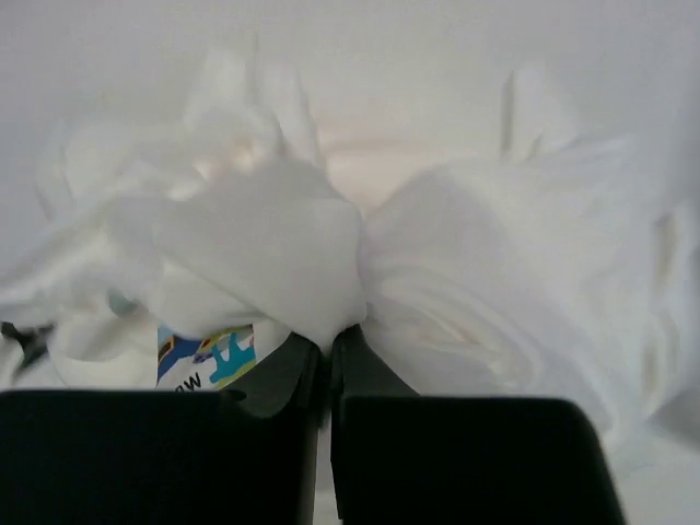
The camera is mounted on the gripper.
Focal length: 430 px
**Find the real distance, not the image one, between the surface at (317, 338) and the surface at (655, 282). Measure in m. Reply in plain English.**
About 0.326 m, straight-line.

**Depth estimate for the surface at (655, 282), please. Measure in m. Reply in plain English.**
Depth: 0.327 m.

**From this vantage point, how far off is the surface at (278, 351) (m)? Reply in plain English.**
Close to 0.100 m.

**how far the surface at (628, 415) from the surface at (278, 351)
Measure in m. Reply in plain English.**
~0.321 m

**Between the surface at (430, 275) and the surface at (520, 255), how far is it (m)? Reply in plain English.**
Close to 0.074 m.

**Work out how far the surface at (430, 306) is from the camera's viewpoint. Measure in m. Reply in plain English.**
Its depth is about 0.288 m.

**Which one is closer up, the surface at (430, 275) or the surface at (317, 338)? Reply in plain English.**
The surface at (317, 338) is closer to the camera.

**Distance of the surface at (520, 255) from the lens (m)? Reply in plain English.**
Somewhere near 0.320 m.

